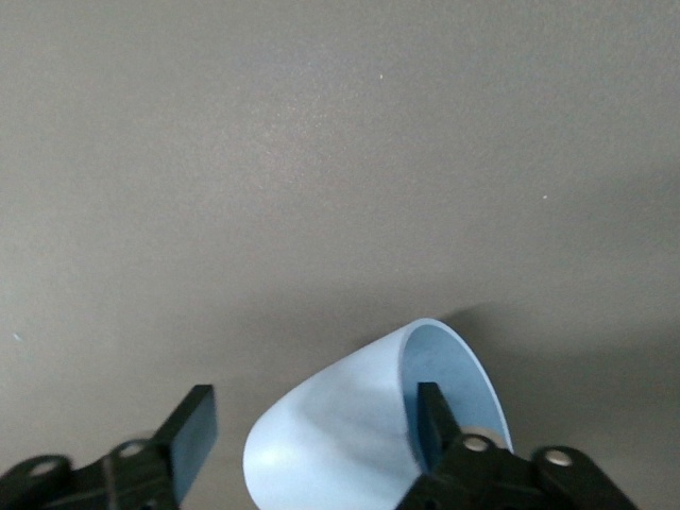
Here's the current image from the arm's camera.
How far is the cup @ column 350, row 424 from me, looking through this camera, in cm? It's 14.2 centimetres away.
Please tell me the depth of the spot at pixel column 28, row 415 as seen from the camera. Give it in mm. 336 millimetres from the camera.
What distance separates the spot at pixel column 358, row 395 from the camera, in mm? I'd say 145 millimetres.
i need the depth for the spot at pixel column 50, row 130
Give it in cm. Roughly 25.6 centimetres.
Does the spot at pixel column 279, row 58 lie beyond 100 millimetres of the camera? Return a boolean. True
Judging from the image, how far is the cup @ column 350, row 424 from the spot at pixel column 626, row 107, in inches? About 5.9 inches, straight-line.
